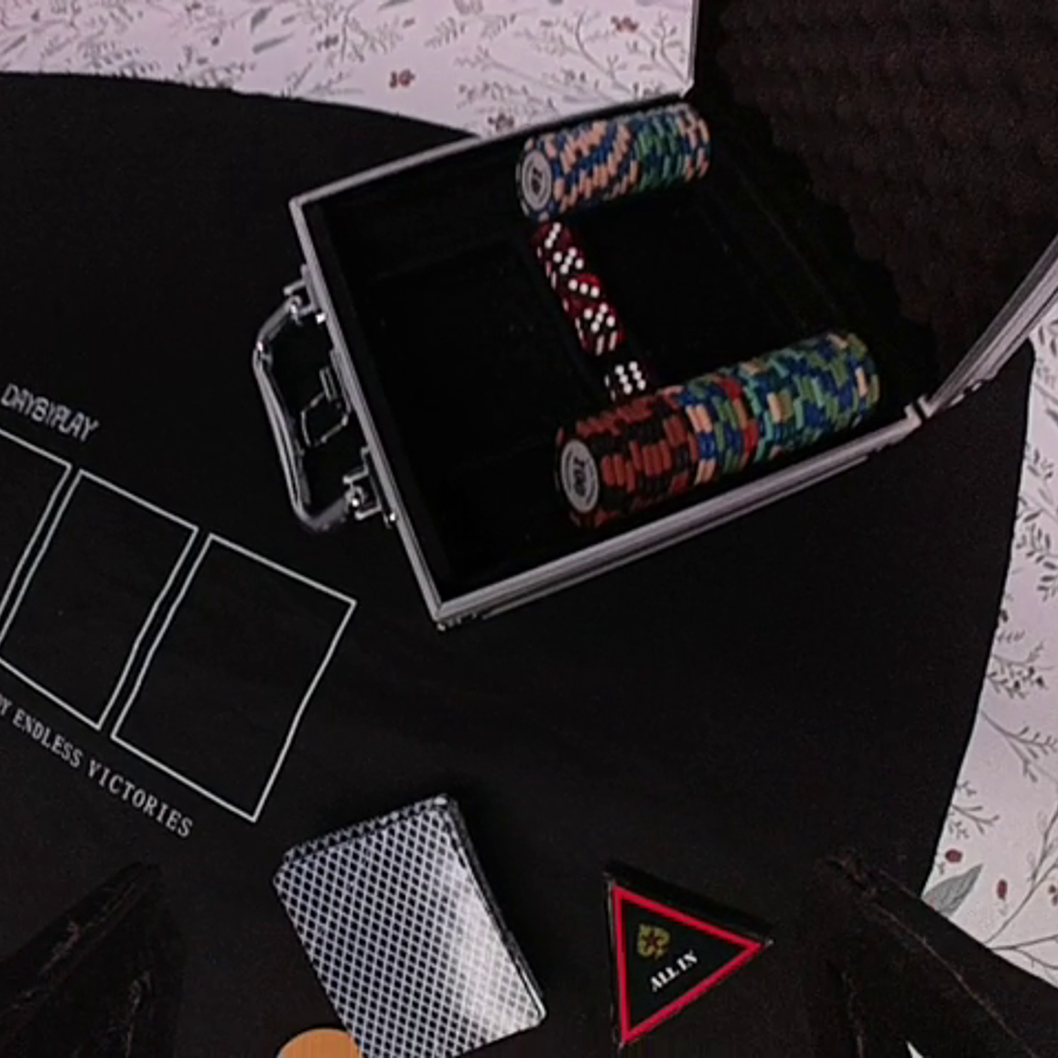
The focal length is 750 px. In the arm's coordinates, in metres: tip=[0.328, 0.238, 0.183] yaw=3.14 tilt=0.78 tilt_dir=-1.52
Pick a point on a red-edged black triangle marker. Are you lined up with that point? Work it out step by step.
Red-edged black triangle marker: at (675, 948)
Where the gripper would land if lowered vertically: (518, 831)
Gap right in the picture ≈ 0.054 m
Gap up in the picture ≈ -0.046 m
Picture right, in the arm's axes = (cos(yaw), sin(yaw)) = (cos(3.14), sin(3.14)) = (-1.000, 0.002)
Picture up, in the arm's axes = (-sin(yaw), cos(yaw)) = (-0.002, -1.000)
Move = gap right · picture right + gap up · picture up = 0.054 · (-1.000, 0.002) + (-0.046) · (-0.002, -1.000) = (-0.054, 0.046) m
Goal = tip + move = (0.328, 0.238) + (-0.054, 0.046) = (0.274, 0.284) m
Length of the move = √((-0.054)² + 0.046²) = 0.071 m
Lined up (within 0.02 m)? 0.071 ≥ 0.02, so no
